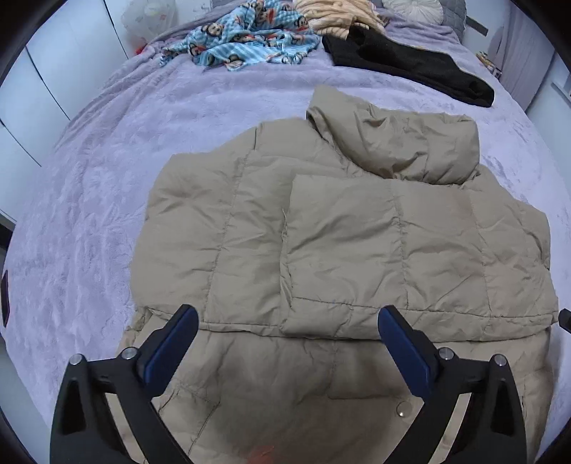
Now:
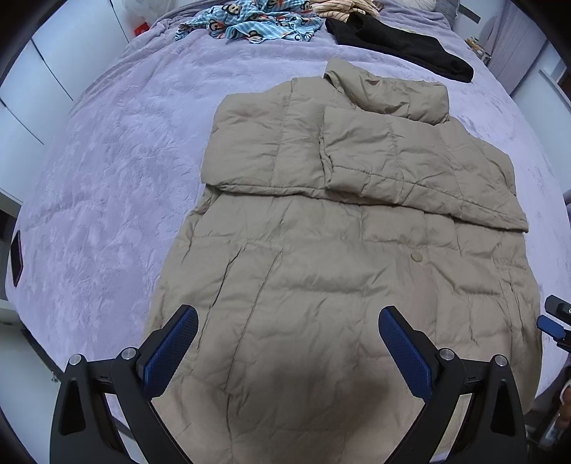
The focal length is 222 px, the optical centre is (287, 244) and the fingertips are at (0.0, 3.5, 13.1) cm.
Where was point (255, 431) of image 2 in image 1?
out of view
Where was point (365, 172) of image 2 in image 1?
[344, 304]
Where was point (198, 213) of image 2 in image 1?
[135, 330]
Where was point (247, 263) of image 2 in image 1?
[179, 415]
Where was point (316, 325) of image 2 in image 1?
out of view
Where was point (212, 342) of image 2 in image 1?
out of view
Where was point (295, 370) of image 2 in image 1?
out of view
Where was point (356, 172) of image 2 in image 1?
[329, 306]
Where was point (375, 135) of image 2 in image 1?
[372, 226]
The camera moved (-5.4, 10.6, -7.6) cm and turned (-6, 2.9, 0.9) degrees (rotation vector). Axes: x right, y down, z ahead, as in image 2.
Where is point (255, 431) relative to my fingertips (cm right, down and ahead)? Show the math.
Match in image 1: out of view, so can't triangulate
Depth by eye ≈ 14.0 cm
Right of the camera ≈ -2.8 cm
Down from the camera ≈ 16.1 cm
From the fingertips = (right, down, depth) - fingertips = (-2.8, 16.1, 14.0) - (0.0, 3.5, 13.1) = (-2.8, 12.6, 0.9) cm
If I closed now, would that point be between the fingertips? no
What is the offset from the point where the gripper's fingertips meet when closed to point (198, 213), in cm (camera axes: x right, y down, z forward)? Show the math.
Match in image 1: (135, 330)
Lens distortion: too large to triangulate
Depth by eye ≈ 24.5 cm
Right of the camera ≈ -10.5 cm
Down from the camera ≈ -3.6 cm
From the fingertips = (right, down, depth) - fingertips = (-10.5, -3.6, 24.5) - (0.0, 3.5, 13.1) = (-10.5, -7.1, 11.4) cm
If I closed now, would that point be between the fingertips? no
